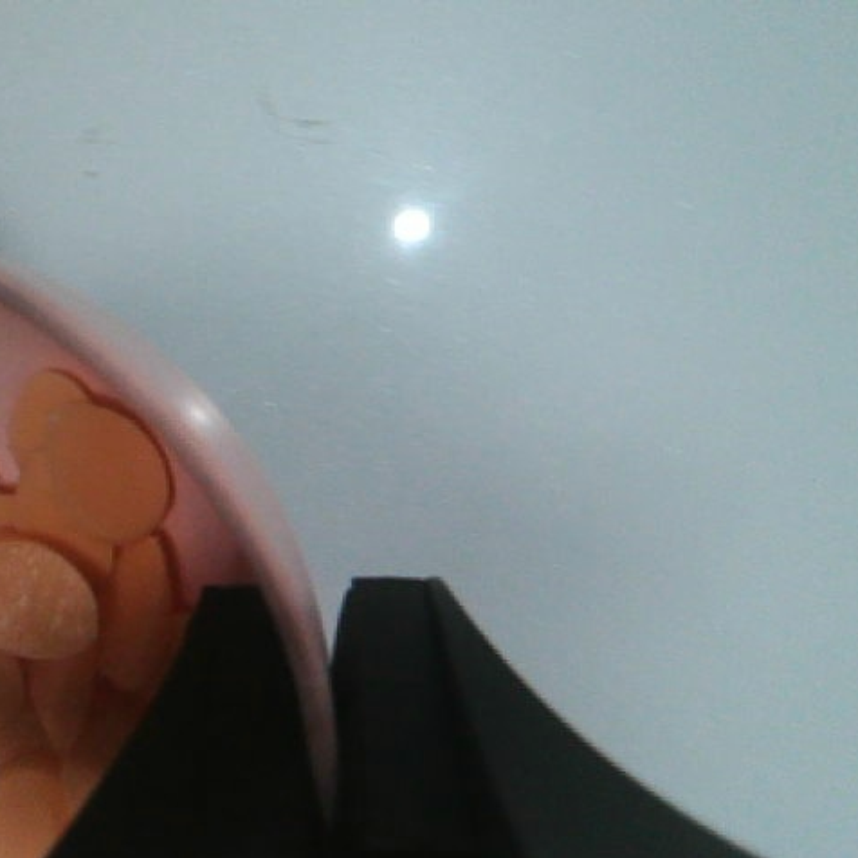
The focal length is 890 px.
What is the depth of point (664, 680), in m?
0.26
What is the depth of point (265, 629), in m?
0.10
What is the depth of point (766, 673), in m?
0.26
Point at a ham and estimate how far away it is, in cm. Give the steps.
Pixel: (4, 597)
Opposite edges: (23, 539), (32, 660)
Size in the image = √((32 - 23)² + (660 - 539)²) = 121 px
Actual size ≈ 1.9 cm
Depth = focal length · actual size / size in the image = 890 · 1.9 / 121 = 14.0 cm
